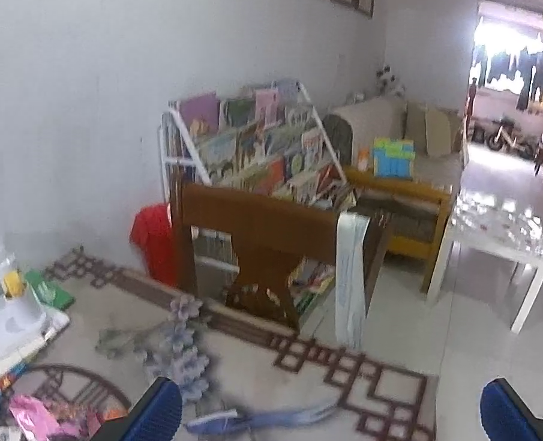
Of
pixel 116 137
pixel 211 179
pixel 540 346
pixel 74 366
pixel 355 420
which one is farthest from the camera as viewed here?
pixel 540 346

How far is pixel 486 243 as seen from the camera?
1.476m

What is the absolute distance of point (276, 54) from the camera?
5.224 feet

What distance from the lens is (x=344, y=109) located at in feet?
6.634

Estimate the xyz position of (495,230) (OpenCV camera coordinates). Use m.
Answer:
(1.086, 0.018, 1.569)

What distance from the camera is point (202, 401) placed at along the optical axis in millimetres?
466

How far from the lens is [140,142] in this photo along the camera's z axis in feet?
3.429

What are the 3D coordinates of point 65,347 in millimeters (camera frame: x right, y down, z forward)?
(-379, 206, 561)

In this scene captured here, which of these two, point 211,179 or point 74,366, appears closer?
point 74,366

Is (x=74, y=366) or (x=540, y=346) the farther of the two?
(x=540, y=346)

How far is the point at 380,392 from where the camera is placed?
45.9 cm

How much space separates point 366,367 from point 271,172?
3.319ft

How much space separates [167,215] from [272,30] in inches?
37.83

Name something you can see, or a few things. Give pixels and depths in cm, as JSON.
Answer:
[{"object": "wooden chair", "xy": [265, 248], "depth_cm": 63.3}, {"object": "white side table", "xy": [499, 242], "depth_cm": 146.5}]

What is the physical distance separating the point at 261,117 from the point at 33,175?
2.975 ft

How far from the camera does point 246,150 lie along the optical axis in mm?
1318

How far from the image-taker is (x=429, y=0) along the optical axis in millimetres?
2690

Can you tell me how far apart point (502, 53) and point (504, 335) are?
4.728 m
